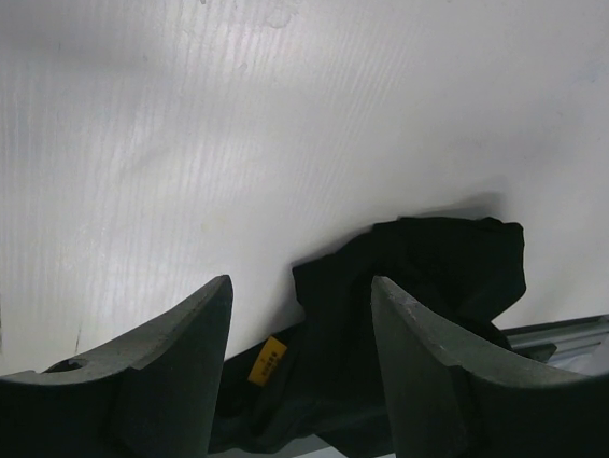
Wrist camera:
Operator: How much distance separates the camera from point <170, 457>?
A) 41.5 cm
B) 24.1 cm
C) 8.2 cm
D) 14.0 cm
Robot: C
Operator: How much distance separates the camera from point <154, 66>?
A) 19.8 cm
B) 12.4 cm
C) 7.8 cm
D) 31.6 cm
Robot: A
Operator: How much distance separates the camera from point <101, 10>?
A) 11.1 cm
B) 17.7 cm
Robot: B
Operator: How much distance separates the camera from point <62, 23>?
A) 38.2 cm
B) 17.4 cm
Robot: B
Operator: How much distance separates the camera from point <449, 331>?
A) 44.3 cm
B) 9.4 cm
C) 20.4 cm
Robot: B
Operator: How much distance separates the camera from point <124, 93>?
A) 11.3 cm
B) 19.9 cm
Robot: B
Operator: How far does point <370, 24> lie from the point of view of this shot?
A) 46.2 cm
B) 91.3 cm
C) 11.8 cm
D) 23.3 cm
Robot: D
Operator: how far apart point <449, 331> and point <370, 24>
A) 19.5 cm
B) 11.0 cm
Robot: A
